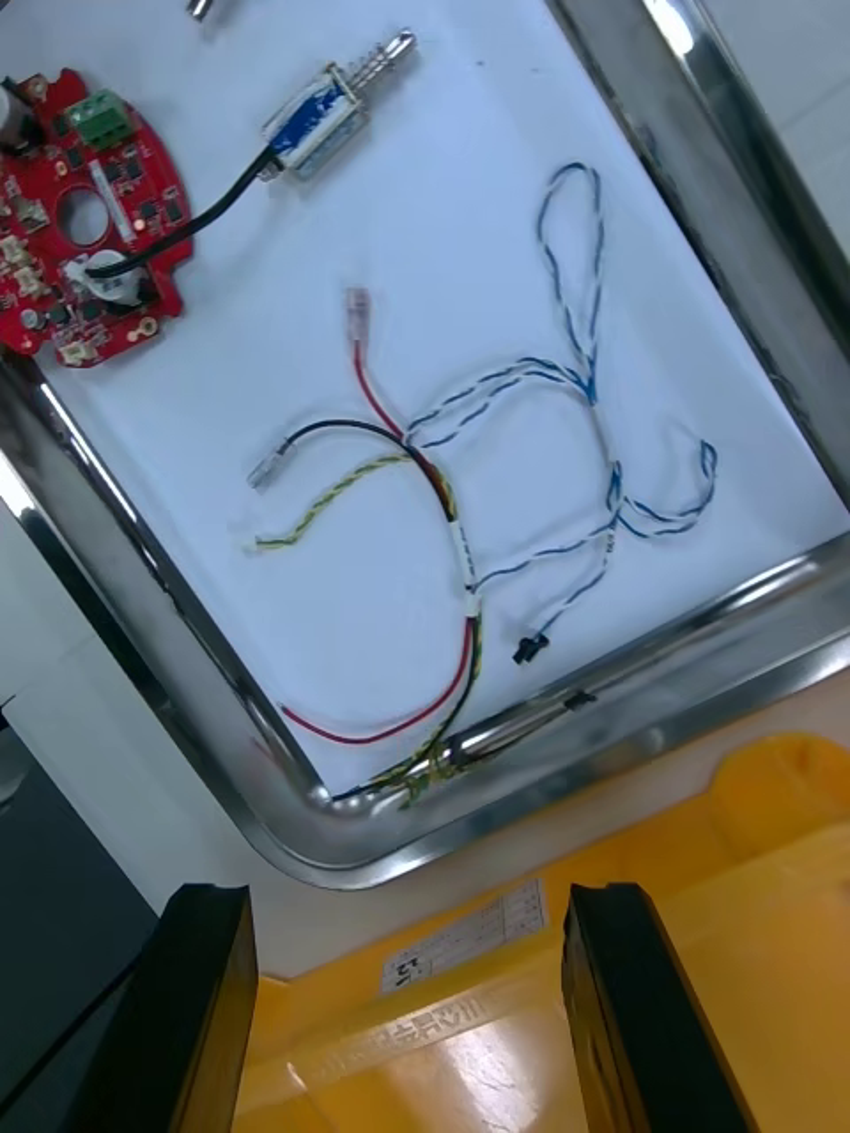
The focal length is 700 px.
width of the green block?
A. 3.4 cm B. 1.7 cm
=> B
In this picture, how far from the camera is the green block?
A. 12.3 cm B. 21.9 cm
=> B
